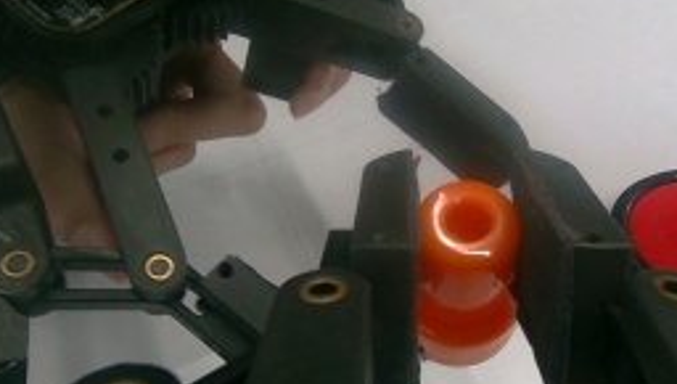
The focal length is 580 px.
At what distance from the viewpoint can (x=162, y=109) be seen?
0.591ft

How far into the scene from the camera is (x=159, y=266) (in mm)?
111

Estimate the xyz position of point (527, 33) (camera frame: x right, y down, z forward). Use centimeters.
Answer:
(11.3, -9.4, 32.7)

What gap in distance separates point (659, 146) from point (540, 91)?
0.220ft

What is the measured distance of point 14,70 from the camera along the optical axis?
12.2 cm

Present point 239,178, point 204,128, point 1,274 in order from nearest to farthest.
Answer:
1. point 1,274
2. point 204,128
3. point 239,178

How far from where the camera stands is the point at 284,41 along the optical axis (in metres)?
0.145

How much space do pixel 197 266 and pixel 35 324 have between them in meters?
0.063

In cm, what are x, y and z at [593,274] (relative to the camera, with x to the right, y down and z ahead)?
(3.1, 1.0, 6.6)

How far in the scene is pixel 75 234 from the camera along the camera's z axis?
121 mm

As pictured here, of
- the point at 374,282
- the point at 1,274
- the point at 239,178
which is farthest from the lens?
the point at 239,178

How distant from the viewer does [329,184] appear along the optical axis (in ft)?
0.884

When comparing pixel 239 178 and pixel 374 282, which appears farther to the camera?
pixel 239 178

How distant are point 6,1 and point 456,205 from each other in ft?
0.306

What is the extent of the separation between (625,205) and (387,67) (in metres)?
0.122

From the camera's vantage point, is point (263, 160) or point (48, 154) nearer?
point (48, 154)

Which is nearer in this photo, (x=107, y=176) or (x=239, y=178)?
(x=107, y=176)

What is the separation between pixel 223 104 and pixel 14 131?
7.7 cm

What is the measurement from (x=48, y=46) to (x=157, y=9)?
2.2 centimetres

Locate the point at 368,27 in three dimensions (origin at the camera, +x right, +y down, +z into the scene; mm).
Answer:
(8, -41, 141)

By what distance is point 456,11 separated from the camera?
357 millimetres

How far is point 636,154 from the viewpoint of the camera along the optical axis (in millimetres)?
245

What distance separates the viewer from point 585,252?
0.065 metres
